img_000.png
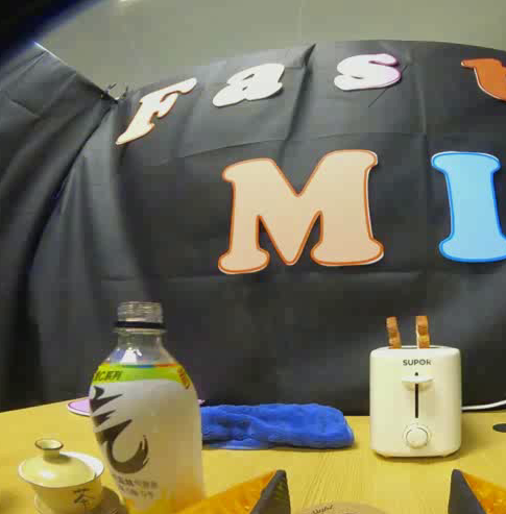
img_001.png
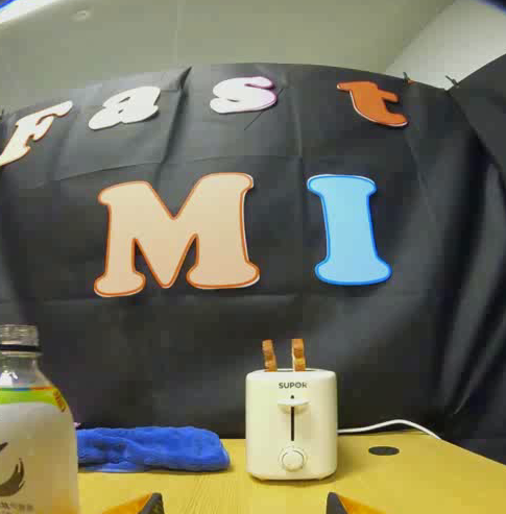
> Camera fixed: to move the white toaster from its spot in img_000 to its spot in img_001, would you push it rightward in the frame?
no
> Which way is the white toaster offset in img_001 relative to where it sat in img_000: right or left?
left
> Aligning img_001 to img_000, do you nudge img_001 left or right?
right
